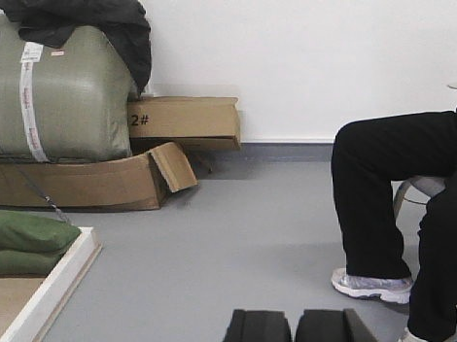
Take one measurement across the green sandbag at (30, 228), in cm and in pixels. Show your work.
Actual size ≈ 12.8 cm
Edge pixels: (29, 252), (32, 215)
Size in the image = √((32 - 29)² + (252 - 215)²) = 37 px
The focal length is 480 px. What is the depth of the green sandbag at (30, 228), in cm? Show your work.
Distance = focal length × actual size / size in the image = 480 × 12.8 / 37 = 166.1 cm
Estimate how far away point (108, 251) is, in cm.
180.7
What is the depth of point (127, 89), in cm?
209.7
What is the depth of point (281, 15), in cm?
217.6
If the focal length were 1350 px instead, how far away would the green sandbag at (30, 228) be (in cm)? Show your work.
Distance = focal length × actual size / size in the image = 1350 × 12.8 / 37 = 467.0 cm
